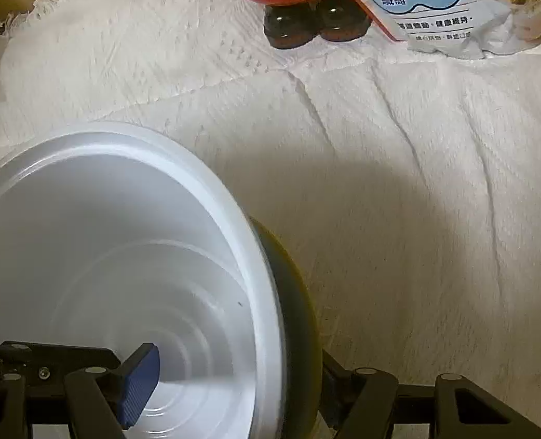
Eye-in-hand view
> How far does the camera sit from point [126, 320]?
14.1 cm
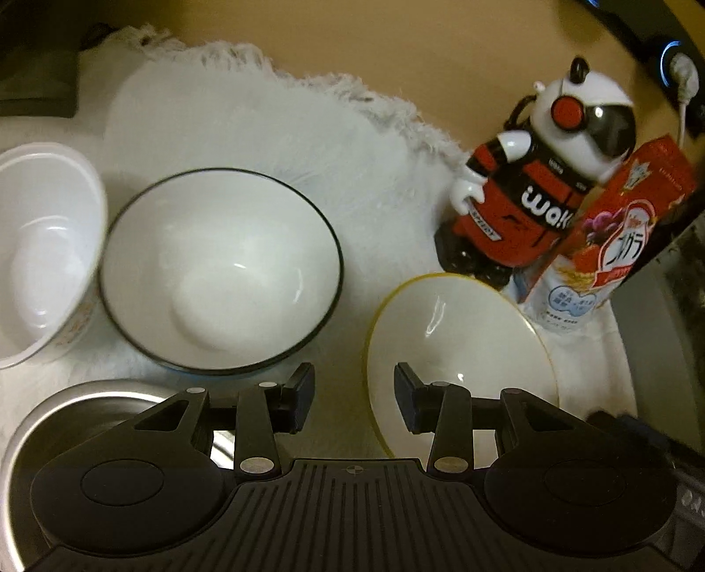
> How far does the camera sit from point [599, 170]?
18.4 cm
